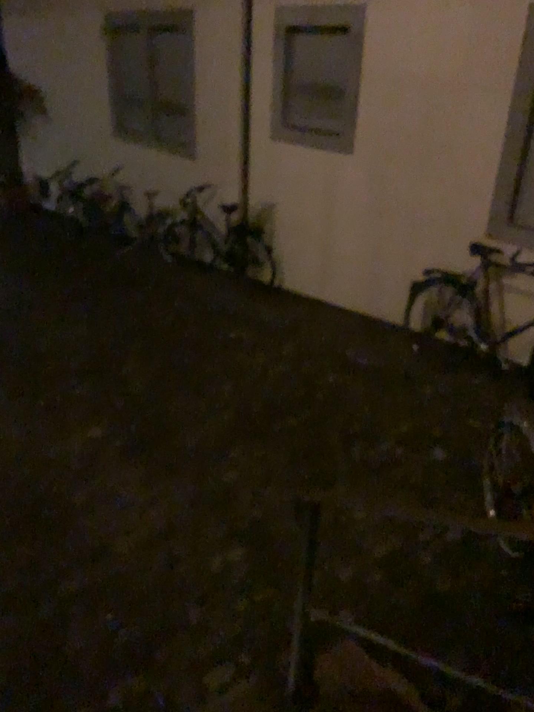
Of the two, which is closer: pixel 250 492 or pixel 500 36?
pixel 250 492

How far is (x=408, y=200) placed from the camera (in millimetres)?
4891

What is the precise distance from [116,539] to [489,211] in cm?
340

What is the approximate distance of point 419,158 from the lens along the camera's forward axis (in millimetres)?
4715

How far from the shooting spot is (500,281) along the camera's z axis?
14.8 feet

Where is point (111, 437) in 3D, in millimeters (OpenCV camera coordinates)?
(-985, 563, 3836)

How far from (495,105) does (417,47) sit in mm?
810

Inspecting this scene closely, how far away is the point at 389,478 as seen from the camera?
3.38 meters

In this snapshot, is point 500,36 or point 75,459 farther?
point 500,36

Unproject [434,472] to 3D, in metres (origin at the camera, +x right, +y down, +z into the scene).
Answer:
(0.95, 0.71, 3.41)

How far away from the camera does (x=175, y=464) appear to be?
11.7ft

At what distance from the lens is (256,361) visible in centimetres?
481

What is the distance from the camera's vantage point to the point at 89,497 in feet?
10.7

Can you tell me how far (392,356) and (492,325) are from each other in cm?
79

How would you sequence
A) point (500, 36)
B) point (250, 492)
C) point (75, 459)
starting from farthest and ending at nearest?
point (500, 36) → point (75, 459) → point (250, 492)

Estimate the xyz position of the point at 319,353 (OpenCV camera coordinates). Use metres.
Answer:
(0.44, 0.04, 4.95)

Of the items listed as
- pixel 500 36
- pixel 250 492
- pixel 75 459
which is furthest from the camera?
pixel 500 36

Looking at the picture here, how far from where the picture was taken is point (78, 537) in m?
2.97

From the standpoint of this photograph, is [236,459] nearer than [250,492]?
No

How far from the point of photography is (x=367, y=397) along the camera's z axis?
14.1 feet

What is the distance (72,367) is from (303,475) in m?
2.21

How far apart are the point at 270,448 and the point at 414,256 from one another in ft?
7.29

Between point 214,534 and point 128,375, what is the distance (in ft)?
6.27
